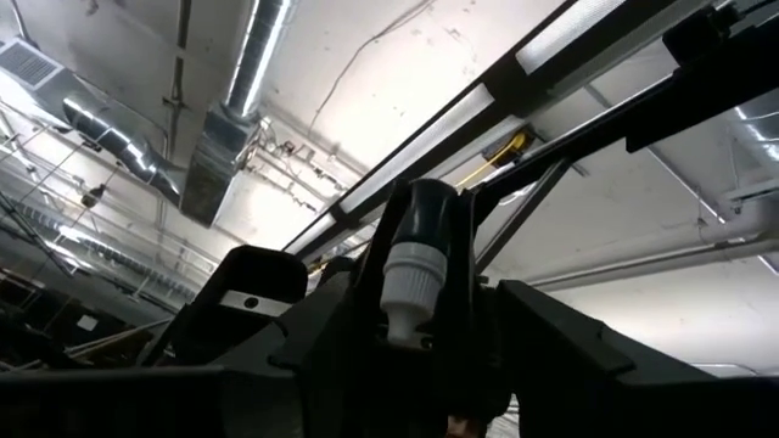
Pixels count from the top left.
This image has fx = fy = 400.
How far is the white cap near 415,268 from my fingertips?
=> 14 millimetres.
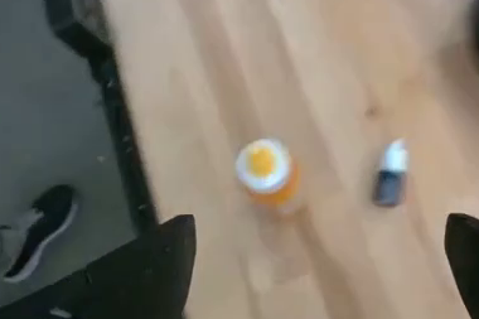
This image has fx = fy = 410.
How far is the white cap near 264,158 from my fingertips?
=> 110 millimetres.
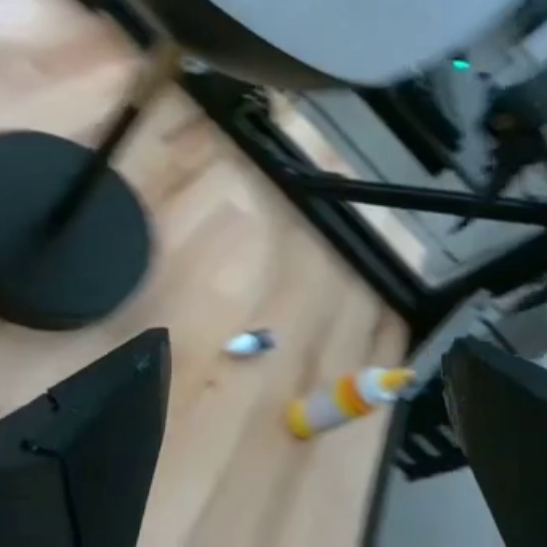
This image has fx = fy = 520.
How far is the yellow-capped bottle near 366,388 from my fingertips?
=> 299 millimetres.
